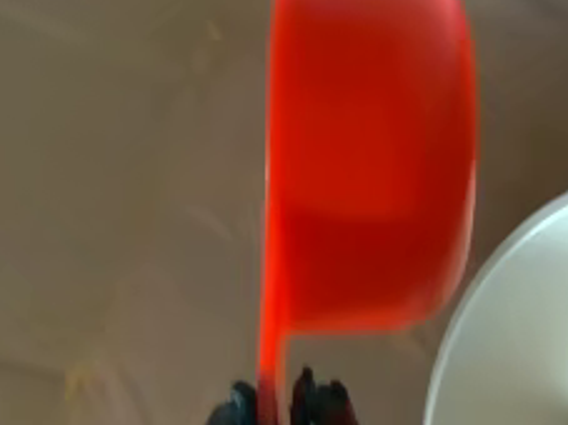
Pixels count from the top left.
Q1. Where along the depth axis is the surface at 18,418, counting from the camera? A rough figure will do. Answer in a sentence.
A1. The distance from the camera to the surface at 18,418 is 0.98 meters.

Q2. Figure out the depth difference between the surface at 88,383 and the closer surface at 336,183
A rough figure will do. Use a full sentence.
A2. The distance from the camera to the surface at 88,383 minus the distance to the surface at 336,183 comes out to 0.87 meters.

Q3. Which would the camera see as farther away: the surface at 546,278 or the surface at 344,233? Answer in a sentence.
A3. Of the two, the surface at 546,278 and the surface at 344,233, the farther is the surface at 546,278.

